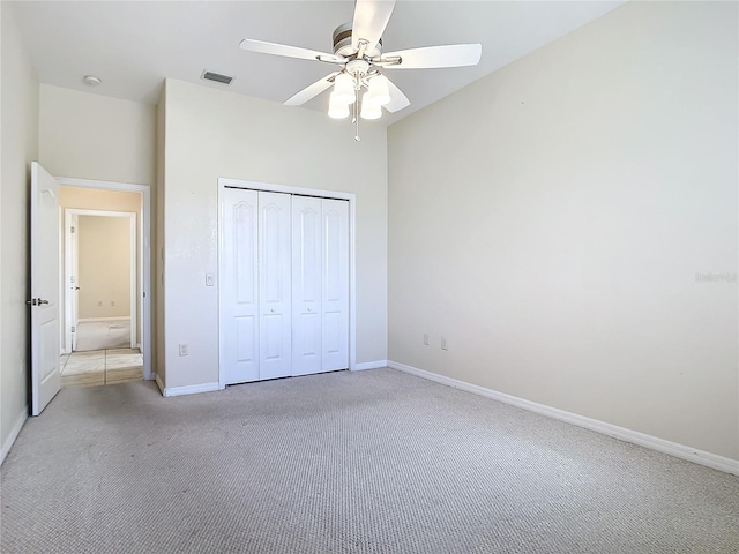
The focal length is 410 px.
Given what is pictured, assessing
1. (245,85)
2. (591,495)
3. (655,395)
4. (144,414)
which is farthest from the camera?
(245,85)

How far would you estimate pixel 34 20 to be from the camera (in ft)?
9.40

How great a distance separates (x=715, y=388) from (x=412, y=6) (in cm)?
301

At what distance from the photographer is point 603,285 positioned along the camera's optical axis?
2.88 m

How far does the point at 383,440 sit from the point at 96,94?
428 cm

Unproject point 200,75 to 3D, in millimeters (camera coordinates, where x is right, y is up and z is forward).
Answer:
(-1543, 1837, 3697)

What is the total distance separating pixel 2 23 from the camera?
252cm

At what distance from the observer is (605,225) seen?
2.86 metres

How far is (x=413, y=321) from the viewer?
15.2ft

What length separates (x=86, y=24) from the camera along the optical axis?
9.62ft

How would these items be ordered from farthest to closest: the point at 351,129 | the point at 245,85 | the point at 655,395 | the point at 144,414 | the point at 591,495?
the point at 351,129
the point at 245,85
the point at 144,414
the point at 655,395
the point at 591,495

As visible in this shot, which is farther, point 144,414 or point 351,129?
point 351,129

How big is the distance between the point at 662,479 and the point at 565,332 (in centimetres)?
113

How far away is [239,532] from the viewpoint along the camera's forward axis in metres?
1.76

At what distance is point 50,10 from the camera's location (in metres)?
2.77

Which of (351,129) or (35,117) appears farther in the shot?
(351,129)

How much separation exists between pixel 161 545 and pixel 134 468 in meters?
0.85

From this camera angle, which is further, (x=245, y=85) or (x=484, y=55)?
(x=245, y=85)

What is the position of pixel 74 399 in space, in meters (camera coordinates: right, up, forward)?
(-2.67, -1.11, 3.67)

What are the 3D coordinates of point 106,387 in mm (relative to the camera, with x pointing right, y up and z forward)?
(-2660, -1117, 4105)

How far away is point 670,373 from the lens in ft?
8.37

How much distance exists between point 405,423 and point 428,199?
2404 millimetres

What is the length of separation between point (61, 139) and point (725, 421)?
18.7 ft
